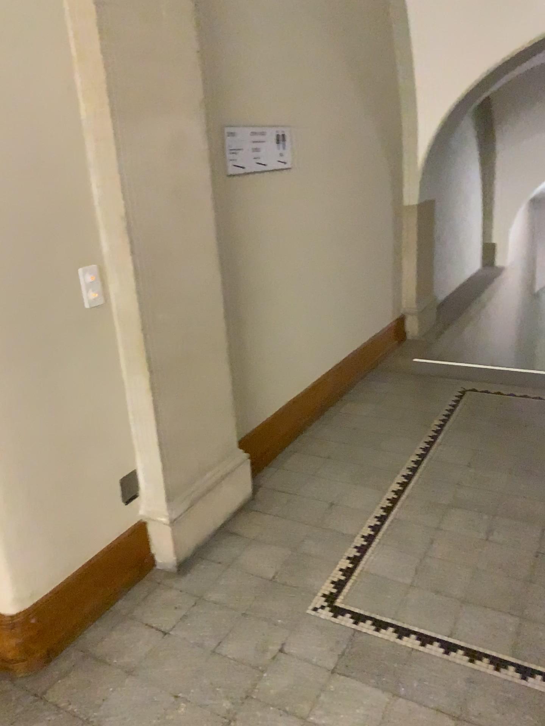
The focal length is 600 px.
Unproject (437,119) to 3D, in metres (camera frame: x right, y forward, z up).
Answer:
(1.28, 4.66, 1.83)

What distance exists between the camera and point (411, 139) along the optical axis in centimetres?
475

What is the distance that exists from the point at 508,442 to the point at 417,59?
2.88 m

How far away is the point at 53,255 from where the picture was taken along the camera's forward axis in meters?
1.98

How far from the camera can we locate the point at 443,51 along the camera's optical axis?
435 cm

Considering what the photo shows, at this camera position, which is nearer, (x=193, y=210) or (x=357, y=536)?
(x=193, y=210)

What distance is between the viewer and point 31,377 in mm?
1946

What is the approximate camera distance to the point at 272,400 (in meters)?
3.42

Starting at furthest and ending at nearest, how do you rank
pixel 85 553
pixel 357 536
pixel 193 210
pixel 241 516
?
pixel 241 516
pixel 357 536
pixel 193 210
pixel 85 553

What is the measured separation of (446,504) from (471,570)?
0.46 m

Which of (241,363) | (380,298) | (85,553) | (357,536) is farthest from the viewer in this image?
(380,298)

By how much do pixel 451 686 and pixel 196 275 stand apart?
1718 millimetres

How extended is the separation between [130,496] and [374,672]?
44.0 inches

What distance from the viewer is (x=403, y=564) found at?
94.9 inches

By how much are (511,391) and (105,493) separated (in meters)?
2.80

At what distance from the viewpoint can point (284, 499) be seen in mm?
2961

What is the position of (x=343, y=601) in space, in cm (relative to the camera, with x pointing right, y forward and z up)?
(27, 224, -92)

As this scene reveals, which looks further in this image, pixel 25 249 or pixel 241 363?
pixel 241 363

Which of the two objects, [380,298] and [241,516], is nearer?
[241,516]

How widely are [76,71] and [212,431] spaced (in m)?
1.51

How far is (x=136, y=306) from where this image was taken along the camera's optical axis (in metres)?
2.20

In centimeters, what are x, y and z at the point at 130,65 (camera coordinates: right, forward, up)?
(-48, 204, 98)

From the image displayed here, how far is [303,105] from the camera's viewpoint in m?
3.39
